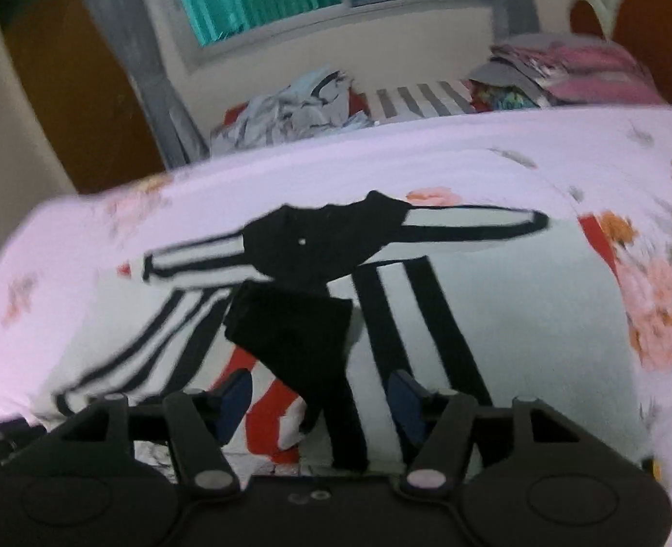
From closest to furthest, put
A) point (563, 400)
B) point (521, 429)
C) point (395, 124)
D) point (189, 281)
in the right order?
point (521, 429) < point (563, 400) < point (189, 281) < point (395, 124)

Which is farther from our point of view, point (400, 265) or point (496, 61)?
point (496, 61)

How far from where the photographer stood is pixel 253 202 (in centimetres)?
41.1

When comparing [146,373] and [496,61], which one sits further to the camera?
[496,61]

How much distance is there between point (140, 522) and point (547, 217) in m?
0.32

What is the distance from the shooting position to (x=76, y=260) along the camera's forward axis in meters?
0.44

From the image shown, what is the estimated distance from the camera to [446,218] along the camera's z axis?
300mm

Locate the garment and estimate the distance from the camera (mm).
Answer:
(498,329), 206 mm

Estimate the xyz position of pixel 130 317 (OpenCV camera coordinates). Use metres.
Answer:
(-0.200, 0.041, 0.307)

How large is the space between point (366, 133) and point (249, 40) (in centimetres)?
154.6

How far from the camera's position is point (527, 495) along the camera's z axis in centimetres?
4.6

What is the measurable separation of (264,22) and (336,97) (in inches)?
29.23

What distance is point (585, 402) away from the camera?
15.5cm

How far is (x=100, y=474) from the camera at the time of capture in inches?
1.88

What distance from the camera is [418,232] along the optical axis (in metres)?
0.30

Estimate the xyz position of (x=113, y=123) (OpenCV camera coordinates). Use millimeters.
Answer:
(-1346, -940, 1756)

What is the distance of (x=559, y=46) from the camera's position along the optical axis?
76.3cm

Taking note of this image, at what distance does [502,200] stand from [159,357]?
33.6cm
